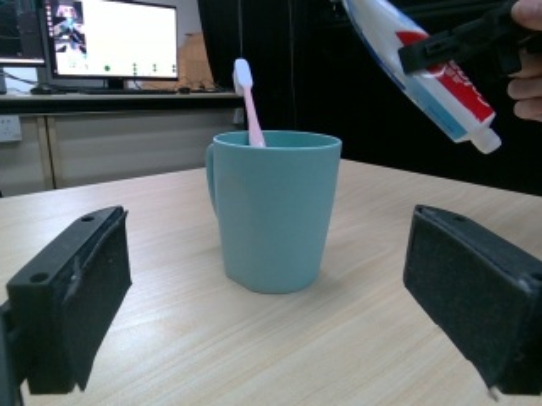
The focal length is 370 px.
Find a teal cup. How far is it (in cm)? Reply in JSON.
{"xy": [271, 181], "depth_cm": 21.8}
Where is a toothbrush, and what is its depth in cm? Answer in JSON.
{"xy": [241, 71], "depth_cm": 30.2}
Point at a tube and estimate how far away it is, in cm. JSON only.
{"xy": [437, 88], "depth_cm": 30.7}
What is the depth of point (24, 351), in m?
0.064
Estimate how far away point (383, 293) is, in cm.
25.1
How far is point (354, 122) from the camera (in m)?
1.403
